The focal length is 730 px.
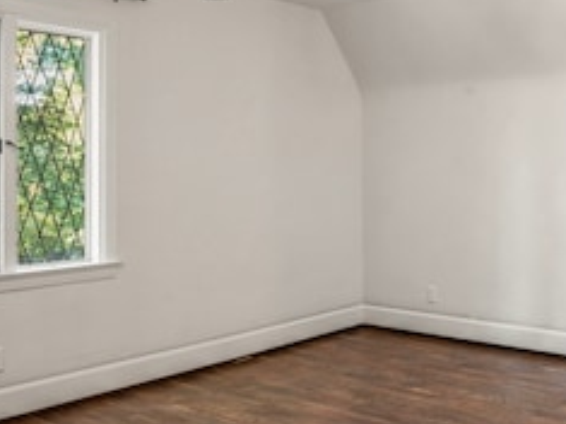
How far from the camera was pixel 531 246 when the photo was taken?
4962 mm

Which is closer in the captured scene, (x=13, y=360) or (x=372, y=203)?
(x=13, y=360)

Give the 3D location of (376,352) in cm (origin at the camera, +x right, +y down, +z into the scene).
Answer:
(69, 99, 521)

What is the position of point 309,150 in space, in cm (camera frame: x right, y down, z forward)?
(23, -48, 565)

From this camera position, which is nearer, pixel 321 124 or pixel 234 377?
pixel 234 377

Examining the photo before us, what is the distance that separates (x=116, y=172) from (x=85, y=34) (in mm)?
812

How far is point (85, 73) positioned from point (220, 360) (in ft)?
6.62

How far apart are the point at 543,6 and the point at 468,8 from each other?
56 centimetres

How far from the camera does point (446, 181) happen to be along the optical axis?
5460 millimetres

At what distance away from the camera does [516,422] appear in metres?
3.64

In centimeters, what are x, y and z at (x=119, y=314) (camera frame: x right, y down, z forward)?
(-91, 59, 468)

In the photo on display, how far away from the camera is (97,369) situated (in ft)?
15.1

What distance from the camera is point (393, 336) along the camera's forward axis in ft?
18.7

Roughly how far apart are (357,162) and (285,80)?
1017 millimetres

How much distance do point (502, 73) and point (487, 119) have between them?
36 cm

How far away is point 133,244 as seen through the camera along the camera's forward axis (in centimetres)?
472

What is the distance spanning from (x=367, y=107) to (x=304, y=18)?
0.92 m

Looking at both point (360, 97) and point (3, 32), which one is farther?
point (360, 97)

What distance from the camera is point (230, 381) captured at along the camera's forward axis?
4712 mm

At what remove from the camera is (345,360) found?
16.6 ft

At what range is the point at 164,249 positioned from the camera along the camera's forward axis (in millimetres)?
4860
